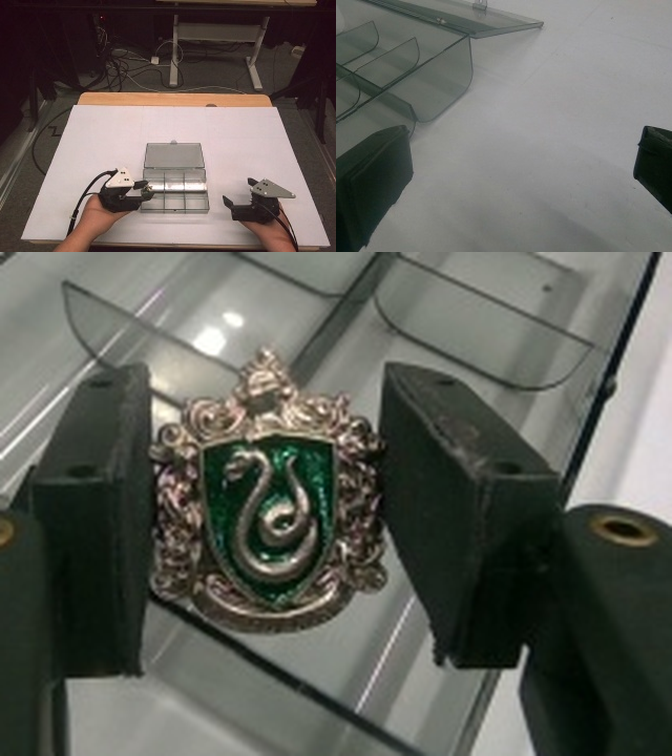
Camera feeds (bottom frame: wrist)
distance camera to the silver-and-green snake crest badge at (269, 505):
0.09 m
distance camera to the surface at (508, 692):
0.16 m
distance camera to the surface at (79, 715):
0.14 m
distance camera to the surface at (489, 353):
0.20 m
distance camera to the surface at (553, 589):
0.08 m
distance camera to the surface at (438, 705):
0.16 m
